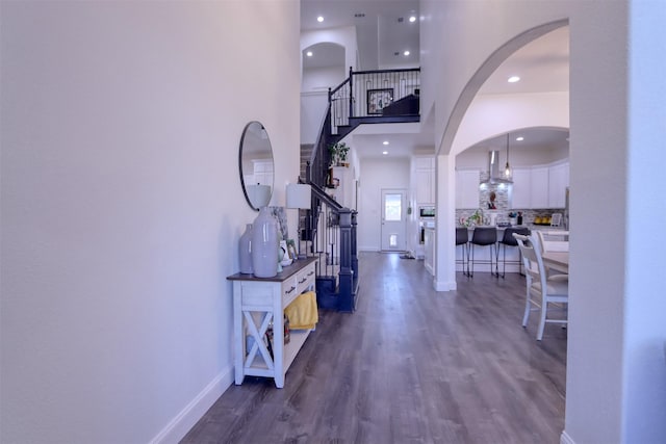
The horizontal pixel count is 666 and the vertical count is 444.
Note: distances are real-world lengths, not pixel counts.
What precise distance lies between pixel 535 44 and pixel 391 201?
7052 mm

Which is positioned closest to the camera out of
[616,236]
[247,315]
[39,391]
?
[39,391]

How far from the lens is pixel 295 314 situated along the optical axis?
2887 mm

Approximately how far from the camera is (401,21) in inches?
293

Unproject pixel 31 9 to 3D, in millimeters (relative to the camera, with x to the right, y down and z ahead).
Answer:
(-955, -673, 949)

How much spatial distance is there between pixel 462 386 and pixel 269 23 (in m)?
3.57

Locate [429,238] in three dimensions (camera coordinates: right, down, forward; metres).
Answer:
(2.19, 0.38, 6.81)

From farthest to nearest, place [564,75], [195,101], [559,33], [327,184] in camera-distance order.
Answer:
[327,184], [564,75], [559,33], [195,101]

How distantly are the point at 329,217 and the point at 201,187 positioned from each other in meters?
2.89

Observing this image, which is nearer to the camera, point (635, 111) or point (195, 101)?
point (635, 111)

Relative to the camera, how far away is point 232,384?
217 centimetres

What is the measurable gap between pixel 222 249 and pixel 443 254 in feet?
12.7

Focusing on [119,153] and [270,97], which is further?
[270,97]

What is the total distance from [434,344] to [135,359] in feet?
8.10

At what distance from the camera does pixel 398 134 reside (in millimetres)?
6867

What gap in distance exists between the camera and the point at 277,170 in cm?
326

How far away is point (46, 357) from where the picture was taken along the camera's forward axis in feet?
3.27

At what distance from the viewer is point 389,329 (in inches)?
128

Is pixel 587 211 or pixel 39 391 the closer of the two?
pixel 39 391

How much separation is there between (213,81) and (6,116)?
126cm

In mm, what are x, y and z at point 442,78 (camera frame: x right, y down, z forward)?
(1530, -2001, 4172)

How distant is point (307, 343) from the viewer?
2.88 metres

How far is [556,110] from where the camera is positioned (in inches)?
183
